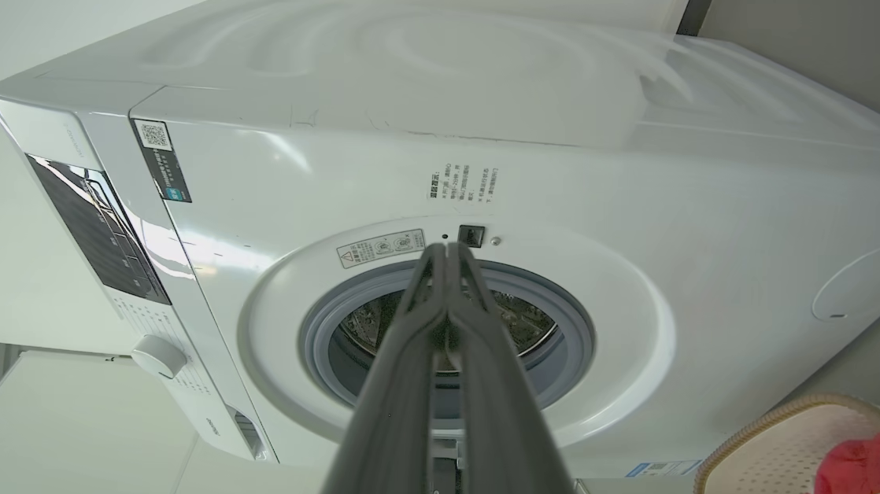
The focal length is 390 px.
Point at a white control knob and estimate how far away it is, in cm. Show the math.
Position in the image: (156, 355)
Endpoints: (138, 343), (179, 371)
Size in pixels = √((179 - 138)² + (371 - 343)²) = 50 px
Actual size ≈ 5.4 cm
Distance from the camera = focal length × actual size / size in pixels = 390 × 5.4 / 50 = 42.1 cm
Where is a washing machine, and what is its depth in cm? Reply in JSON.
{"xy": [278, 139], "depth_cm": 26.0}
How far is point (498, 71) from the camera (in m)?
0.390
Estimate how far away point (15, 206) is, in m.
0.952
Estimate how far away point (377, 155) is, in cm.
26.7
